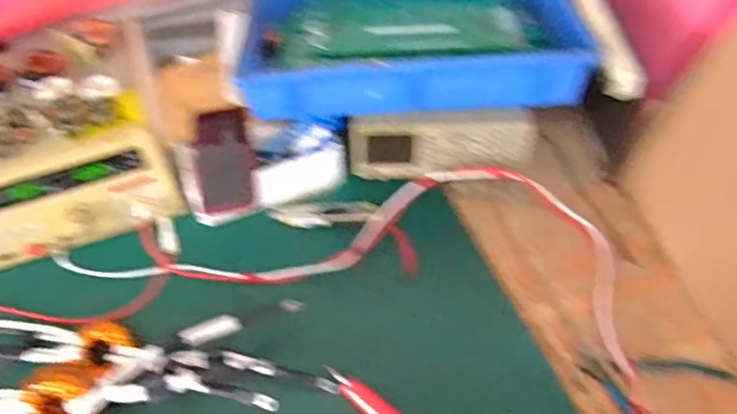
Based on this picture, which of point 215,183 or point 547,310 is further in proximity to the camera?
point 215,183

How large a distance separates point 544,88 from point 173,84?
52.2 cm

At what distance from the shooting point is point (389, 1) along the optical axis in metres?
0.849

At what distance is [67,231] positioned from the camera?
721 millimetres

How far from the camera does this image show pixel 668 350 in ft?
2.257

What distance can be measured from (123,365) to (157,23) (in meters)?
0.497

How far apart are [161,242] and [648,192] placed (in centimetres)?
65.4

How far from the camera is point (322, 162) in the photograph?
30.54 inches

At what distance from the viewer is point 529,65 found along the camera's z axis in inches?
26.79

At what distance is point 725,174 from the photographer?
2.408ft

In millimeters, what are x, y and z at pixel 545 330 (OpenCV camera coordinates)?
(202, 143, 683)

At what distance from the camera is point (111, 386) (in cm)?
57.7

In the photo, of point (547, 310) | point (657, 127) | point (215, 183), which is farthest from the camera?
point (215, 183)

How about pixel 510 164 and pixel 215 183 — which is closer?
pixel 510 164

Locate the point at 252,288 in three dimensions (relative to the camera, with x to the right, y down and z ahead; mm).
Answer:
(-151, 105, 721)

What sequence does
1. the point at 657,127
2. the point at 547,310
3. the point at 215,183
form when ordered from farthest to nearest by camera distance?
the point at 215,183, the point at 657,127, the point at 547,310

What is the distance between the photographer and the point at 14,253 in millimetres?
721

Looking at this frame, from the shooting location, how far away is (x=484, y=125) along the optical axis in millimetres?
711

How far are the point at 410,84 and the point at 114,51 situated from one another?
1.369 ft

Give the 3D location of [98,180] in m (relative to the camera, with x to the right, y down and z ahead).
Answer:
(-0.344, -0.033, 0.688)

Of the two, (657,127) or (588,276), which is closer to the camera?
(588,276)

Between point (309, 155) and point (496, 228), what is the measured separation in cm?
26.1

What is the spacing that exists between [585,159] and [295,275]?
1.420ft
